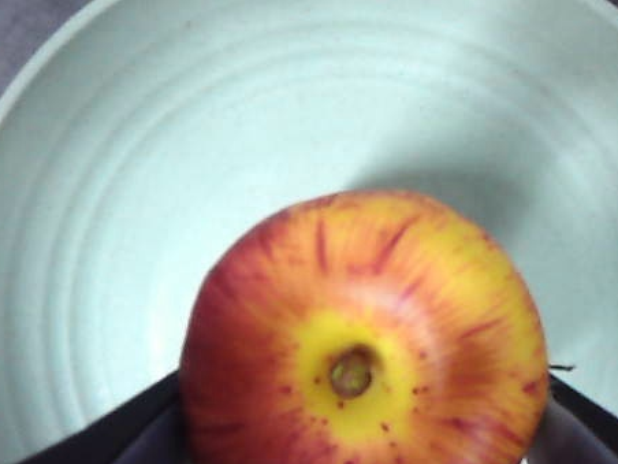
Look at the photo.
the plate at (95, 138) observed depth: 16 cm
nearest to cam (point (554, 440)|point (234, 100)): Point (554, 440)
the apple at (361, 371) distance from viewpoint: 10 cm
point (12, 233) distance to camera: 16 cm
which nearer point (192, 22) or point (294, 349): Point (294, 349)
point (572, 80) → the apple at (361, 371) length: 9 cm
point (572, 80) distance to camera: 15 cm
distance camera to point (82, 71): 16 cm
